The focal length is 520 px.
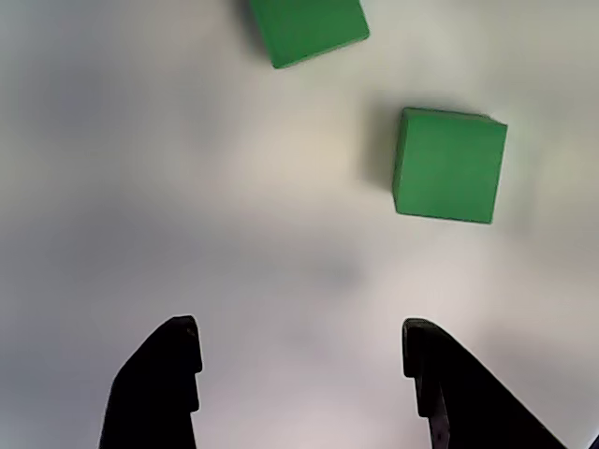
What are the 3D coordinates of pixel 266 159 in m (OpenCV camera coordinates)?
(-0.018, -0.016, 0.133)

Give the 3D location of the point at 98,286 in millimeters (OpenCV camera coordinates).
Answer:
(-74, 20, 142)

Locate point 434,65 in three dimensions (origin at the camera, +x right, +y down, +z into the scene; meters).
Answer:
(0.025, -0.041, 0.127)

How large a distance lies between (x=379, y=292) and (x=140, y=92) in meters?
0.087

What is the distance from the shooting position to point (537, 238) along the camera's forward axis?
137mm

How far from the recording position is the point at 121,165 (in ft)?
0.442

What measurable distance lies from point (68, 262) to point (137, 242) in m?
0.027

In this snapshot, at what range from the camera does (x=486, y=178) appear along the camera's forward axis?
10.7cm

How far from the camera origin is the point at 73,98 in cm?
13.0

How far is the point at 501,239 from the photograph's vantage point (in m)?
0.138

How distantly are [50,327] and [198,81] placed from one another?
0.097m

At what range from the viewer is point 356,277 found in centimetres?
14.0

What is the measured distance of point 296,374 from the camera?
0.146 metres

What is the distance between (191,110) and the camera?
0.130 m

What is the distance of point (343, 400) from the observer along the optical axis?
0.147 metres

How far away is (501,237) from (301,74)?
2.75 inches

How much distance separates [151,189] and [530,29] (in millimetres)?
114

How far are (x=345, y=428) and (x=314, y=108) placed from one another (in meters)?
0.097
